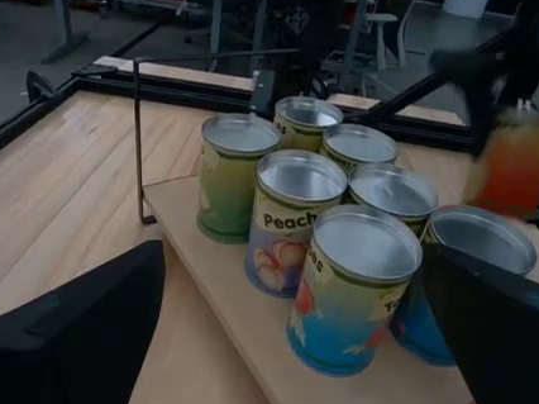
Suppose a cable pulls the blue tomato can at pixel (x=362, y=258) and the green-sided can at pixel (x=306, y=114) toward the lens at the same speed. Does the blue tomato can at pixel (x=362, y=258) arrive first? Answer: Yes
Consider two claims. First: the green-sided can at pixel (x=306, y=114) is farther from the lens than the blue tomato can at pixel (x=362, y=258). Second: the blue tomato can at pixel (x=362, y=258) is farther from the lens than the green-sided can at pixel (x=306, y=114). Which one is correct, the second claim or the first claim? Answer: The first claim
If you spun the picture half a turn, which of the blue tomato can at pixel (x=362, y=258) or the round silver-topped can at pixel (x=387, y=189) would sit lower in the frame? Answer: The round silver-topped can
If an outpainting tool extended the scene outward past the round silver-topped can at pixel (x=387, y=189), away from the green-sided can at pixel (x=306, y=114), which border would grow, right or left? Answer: Right
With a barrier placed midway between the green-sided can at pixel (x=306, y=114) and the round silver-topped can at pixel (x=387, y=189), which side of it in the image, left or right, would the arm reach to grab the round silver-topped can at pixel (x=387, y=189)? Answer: Right
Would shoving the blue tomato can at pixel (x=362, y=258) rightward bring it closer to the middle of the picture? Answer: No
